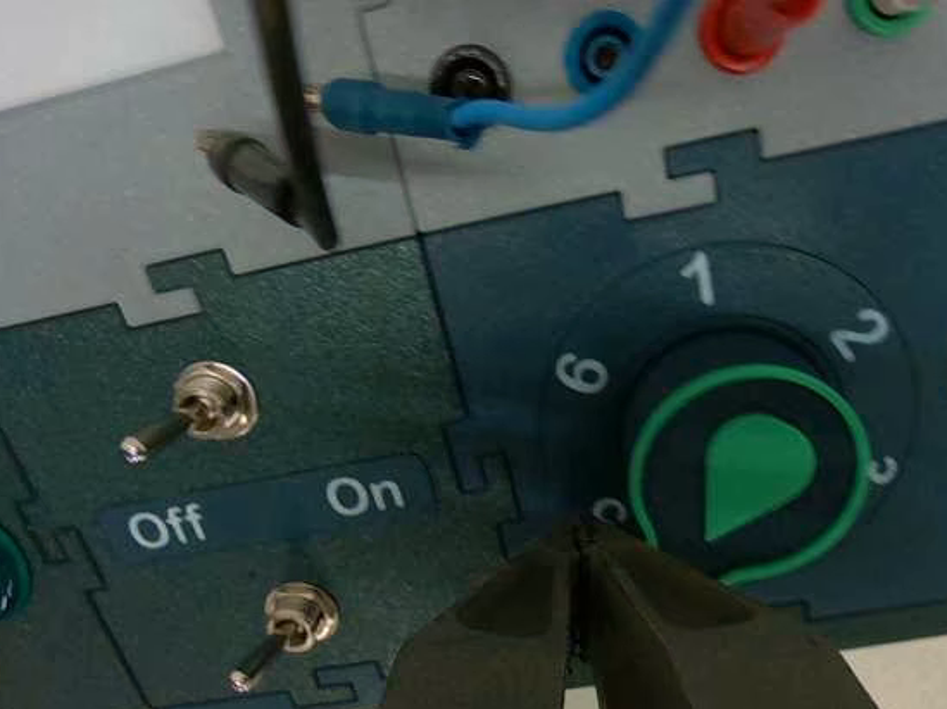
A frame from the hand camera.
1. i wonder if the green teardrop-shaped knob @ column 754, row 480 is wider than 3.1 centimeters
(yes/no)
no
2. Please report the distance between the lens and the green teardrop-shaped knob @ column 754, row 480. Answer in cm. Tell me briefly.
The camera is separated from the green teardrop-shaped knob @ column 754, row 480 by 12.6 centimeters.
